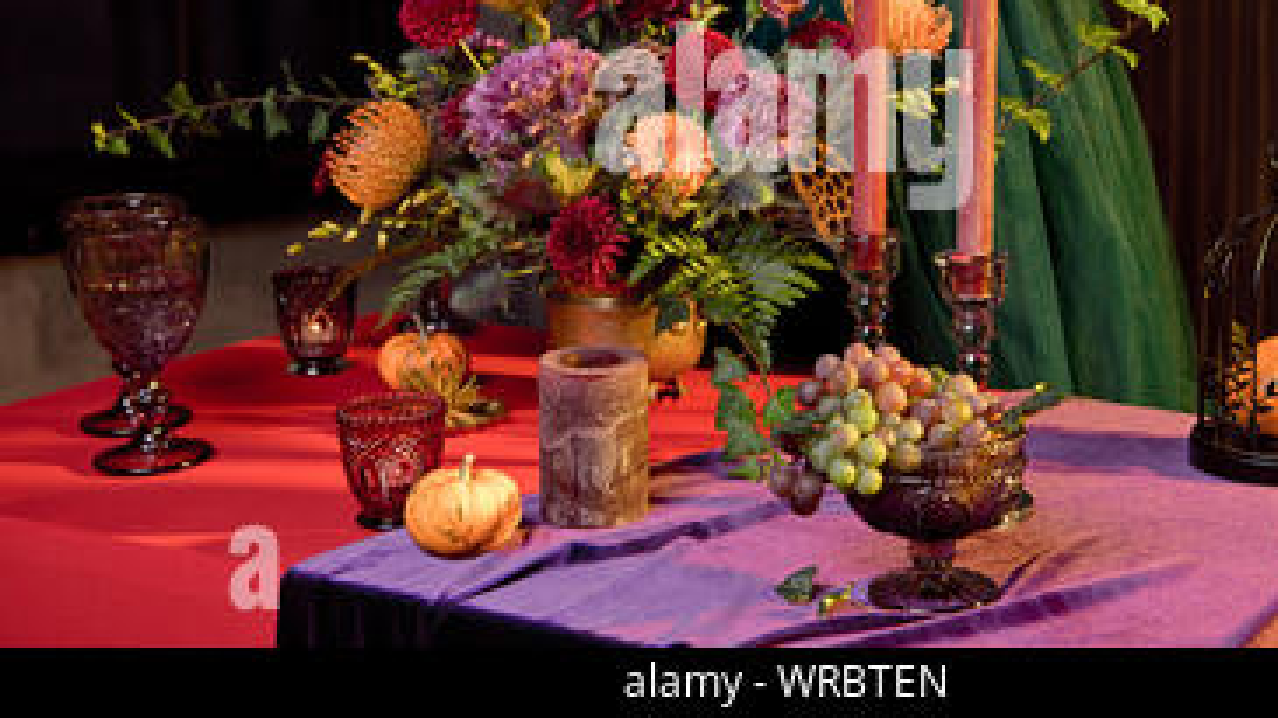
From the image, estimate how long the glass bowl of grapes @ (908,464) really is.
1. 0.19 meters
2. 0.10 meters
3. 0.67 meters
4. 0.35 meters
=> 1. 0.19 meters
Could you estimate how far the flower arrangement @ (607,127) is from the camera?
1. 0.38 meters
2. 1.81 meters
3. 0.83 meters
4. 0.18 meters
=> 2. 1.81 meters
